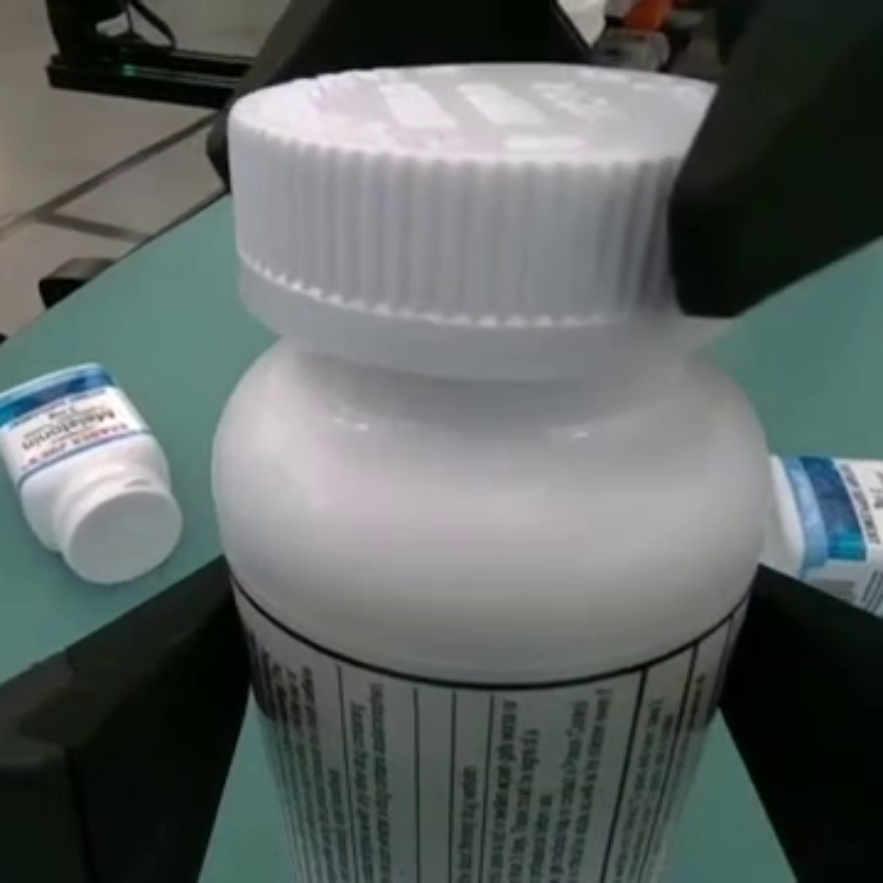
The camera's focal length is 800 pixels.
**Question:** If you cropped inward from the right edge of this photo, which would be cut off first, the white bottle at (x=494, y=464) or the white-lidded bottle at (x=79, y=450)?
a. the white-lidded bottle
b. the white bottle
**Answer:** b

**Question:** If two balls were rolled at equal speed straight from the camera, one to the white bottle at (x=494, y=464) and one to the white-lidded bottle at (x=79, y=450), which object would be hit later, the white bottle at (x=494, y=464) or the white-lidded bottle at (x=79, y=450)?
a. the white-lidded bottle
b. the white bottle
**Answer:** a

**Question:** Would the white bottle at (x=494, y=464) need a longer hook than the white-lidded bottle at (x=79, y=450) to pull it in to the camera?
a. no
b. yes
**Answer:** a

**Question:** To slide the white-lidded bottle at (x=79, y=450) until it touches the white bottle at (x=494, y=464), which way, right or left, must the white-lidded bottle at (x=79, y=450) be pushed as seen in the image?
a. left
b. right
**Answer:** b

